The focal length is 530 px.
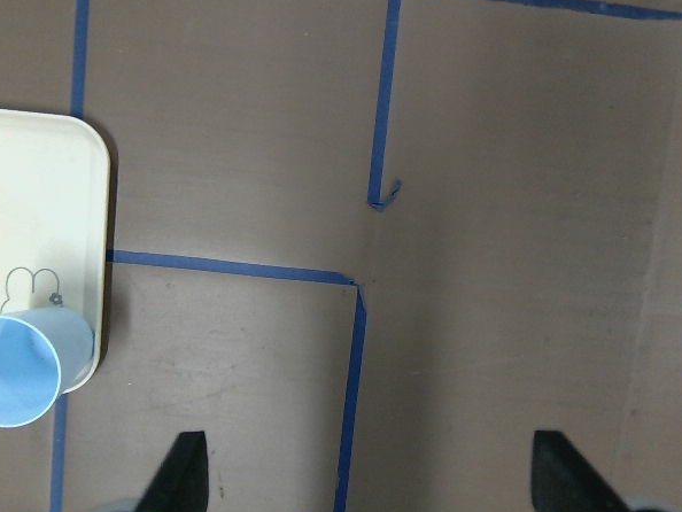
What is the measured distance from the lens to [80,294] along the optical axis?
430 mm

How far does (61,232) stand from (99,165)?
62mm

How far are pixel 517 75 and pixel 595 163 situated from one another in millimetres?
97

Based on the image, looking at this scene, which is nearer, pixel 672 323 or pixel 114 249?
pixel 114 249

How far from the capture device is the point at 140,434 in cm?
44.7

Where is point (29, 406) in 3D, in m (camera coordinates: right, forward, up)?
(-0.221, 0.375, -0.107)

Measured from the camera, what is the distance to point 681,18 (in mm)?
430

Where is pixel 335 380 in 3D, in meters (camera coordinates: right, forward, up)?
(-0.004, 0.449, -0.105)

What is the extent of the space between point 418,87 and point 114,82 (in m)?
0.24

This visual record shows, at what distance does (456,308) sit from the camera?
1.465 feet

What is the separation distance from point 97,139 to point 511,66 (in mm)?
332

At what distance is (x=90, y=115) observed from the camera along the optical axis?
1.362 feet

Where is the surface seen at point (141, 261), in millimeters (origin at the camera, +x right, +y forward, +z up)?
(-162, 430, -4)

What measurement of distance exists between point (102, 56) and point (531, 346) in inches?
16.48

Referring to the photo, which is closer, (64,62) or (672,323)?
(64,62)

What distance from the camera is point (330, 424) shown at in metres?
0.45

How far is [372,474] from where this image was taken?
46.0 cm

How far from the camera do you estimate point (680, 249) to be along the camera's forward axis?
451mm

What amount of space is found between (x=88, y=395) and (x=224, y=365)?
0.12 meters

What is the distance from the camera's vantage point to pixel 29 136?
1.353 ft
